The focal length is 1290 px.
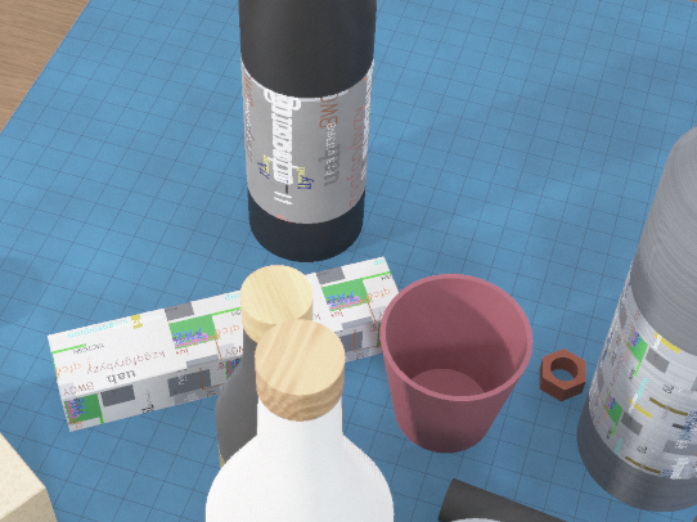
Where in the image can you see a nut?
(565,364)

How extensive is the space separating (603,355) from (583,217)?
0.616ft

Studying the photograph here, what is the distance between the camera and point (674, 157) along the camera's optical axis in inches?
22.61

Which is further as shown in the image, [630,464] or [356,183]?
[356,183]

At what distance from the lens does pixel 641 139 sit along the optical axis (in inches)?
35.62

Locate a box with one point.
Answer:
(199,346)

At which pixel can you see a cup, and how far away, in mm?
(453, 358), 772 mm

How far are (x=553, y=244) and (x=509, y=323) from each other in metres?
0.136

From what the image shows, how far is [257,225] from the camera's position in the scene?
0.825 m

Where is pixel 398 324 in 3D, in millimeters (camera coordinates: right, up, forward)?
(28, -36, 728)

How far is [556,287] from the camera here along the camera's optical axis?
2.703ft

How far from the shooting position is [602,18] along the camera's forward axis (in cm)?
98.0

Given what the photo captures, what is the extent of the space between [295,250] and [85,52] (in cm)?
24.7

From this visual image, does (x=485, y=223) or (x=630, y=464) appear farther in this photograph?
(x=485, y=223)

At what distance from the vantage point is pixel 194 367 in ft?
2.416

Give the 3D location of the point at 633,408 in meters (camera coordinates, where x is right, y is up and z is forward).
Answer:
(0.148, -0.077, 0.668)

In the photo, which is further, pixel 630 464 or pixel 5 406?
pixel 5 406

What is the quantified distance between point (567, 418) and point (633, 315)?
0.490 ft

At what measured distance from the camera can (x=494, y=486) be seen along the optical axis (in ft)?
2.416

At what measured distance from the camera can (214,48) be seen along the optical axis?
3.108 ft
